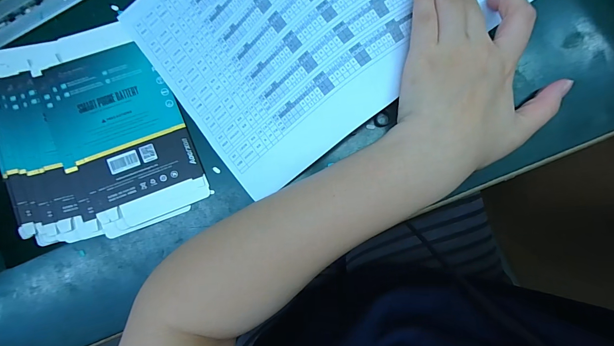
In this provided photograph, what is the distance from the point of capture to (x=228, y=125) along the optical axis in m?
0.261

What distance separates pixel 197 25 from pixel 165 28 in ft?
0.103

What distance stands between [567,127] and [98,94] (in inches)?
15.01

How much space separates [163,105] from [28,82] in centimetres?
11.5

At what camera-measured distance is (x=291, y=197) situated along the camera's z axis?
215 millimetres

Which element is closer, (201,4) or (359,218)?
(359,218)

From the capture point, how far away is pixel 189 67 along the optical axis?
10.50 inches

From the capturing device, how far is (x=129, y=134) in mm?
262

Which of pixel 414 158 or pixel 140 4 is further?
pixel 140 4

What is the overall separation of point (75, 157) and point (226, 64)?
0.501 ft

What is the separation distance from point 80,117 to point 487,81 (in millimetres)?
318

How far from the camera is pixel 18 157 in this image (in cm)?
25.3

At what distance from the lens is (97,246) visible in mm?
276

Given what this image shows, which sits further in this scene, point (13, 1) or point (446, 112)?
point (13, 1)

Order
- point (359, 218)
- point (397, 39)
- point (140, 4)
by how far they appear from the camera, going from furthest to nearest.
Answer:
point (140, 4) > point (397, 39) > point (359, 218)

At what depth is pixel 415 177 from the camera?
20.3cm

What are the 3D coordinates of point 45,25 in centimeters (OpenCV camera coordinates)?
(-24.1, -13.6, 27.4)

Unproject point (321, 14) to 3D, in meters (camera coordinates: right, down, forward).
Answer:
(0.010, -0.118, 0.237)

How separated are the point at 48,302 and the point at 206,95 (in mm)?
252

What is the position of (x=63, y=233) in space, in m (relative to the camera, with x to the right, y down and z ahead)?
(-0.212, 0.052, 0.253)

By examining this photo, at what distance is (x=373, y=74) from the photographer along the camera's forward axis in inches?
9.16

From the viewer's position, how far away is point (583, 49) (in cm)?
25.0

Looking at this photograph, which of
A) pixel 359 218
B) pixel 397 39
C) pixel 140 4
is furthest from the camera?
pixel 140 4
